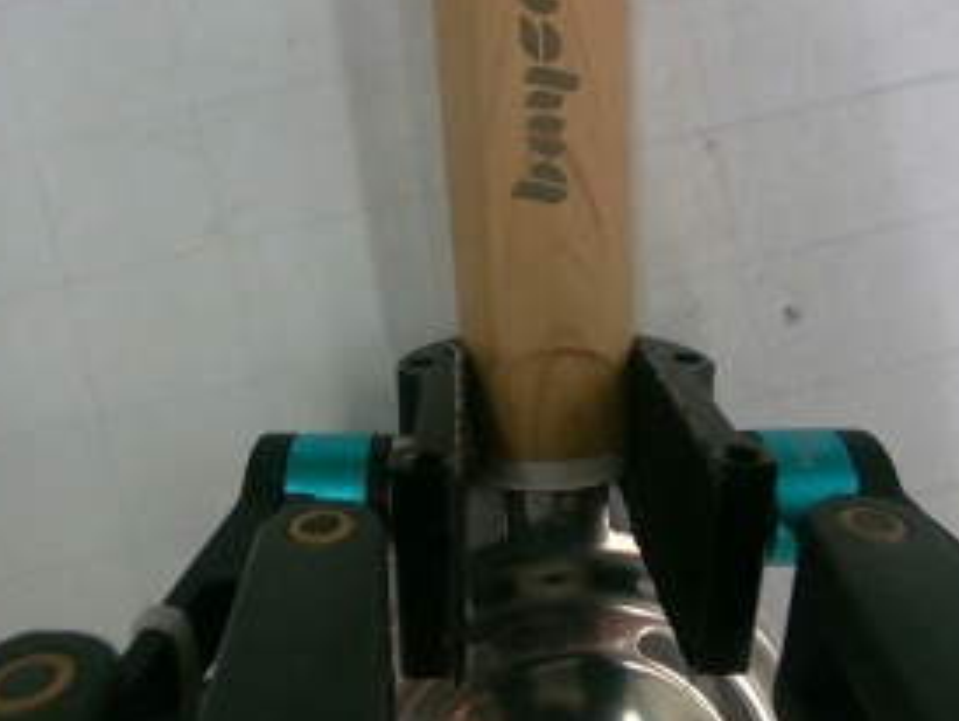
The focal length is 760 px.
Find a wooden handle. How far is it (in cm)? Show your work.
Location: (533, 8)
Edge pixels: (454, 223), (629, 217)
Span in pixels = √((629 - 454)² + (223 - 217)²) = 175 px
Actual span ≈ 1.9 cm
Distance from the camera = focal length · actual span / span in pixels = 760 · 1.9 / 175 = 8.3 cm
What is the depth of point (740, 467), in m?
0.065
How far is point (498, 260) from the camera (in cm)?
8.1
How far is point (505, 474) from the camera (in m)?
0.085
